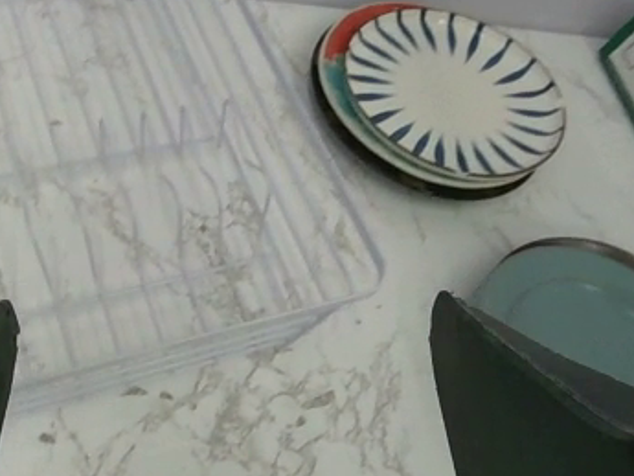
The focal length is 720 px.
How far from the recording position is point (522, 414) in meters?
0.108

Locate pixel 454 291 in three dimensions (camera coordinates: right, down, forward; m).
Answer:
(0.107, 0.042, 0.587)

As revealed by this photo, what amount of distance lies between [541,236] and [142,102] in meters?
0.360

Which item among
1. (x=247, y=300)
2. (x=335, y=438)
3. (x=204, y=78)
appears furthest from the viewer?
(x=204, y=78)

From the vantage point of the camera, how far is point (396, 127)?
2.021 feet

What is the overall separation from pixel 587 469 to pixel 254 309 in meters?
0.439

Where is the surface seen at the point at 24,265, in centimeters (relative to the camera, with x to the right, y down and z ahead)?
(-20.3, 1.9, 48.0)

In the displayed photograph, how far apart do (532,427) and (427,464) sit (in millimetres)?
419

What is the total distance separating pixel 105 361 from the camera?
0.464m

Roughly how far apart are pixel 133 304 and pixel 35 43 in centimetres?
25.6

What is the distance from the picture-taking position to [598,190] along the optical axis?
0.702m

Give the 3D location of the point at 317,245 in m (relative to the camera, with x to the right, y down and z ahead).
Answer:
(-0.001, 0.006, 0.569)

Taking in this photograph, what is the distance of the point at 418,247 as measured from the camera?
23.59 inches

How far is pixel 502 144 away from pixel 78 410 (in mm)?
410

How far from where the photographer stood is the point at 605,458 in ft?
0.281

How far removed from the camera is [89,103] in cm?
56.9

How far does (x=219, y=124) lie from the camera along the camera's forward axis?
60.1 centimetres

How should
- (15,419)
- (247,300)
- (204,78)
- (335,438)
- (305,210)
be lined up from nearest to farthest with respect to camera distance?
(15,419)
(335,438)
(247,300)
(305,210)
(204,78)

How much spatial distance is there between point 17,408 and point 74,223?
142 millimetres

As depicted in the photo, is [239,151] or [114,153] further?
[239,151]

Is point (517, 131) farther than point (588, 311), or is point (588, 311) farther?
point (517, 131)

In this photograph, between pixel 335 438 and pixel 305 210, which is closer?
pixel 335 438

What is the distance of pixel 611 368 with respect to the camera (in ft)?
1.881
